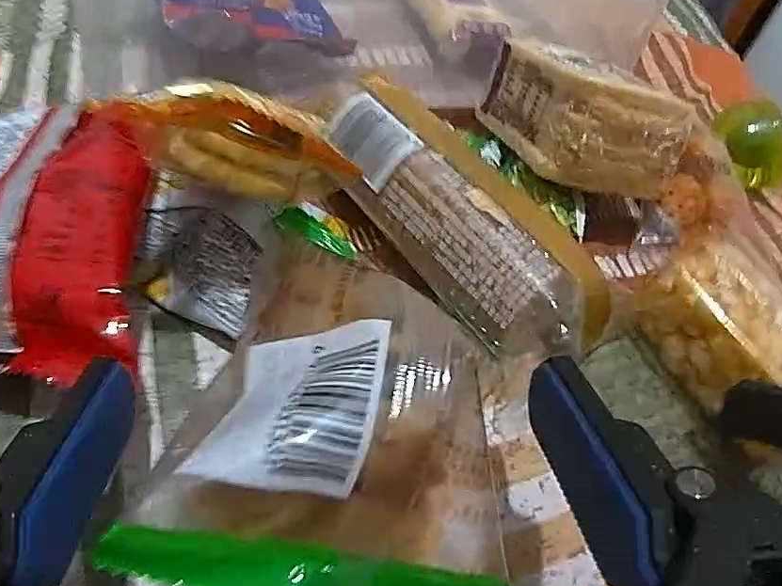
Suppose the red pack near column 52, row 251 leans over sideways onto the long brown biscuit pack near column 466, row 242. Which side of the red pack near column 52, row 251 should be propped, right or left, camera's view?
right

Between the claim that the purple bar is further left than the red pack near column 52, row 251 and the claim that the red pack near column 52, row 251 is further left than the purple bar, which is mistaken, the first claim or the second claim?
the first claim

First claim: the red pack near column 52, row 251 is nearer the camera than the purple bar. Second claim: the purple bar is nearer the camera than the red pack near column 52, row 251. Which is true, the second claim or the first claim?
the first claim

Which would a tape measure from the camera show a bigger reading for, the red pack near column 52, row 251 or the purple bar?
the purple bar

If a horizontal line swept down the image from its top edge, which would it touch first, the purple bar or the red pack near column 52, row 251?
the purple bar

